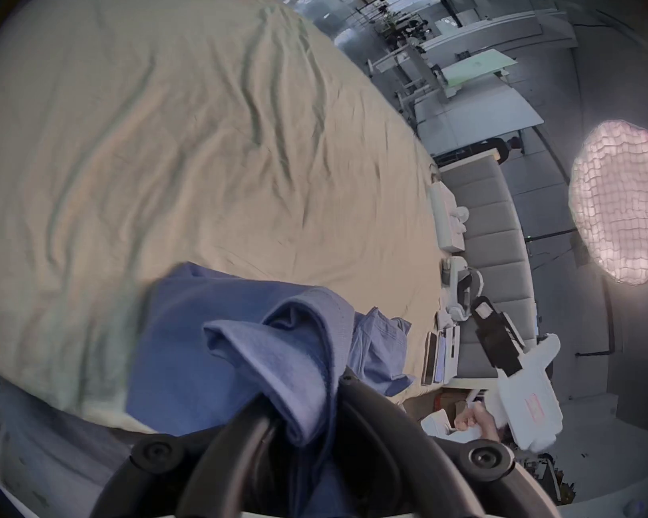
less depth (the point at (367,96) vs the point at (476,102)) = point at (367,96)
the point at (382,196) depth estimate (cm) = 54.2
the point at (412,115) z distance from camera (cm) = 310.5
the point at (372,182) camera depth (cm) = 52.4
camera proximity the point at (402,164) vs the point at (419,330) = point at (419,330)
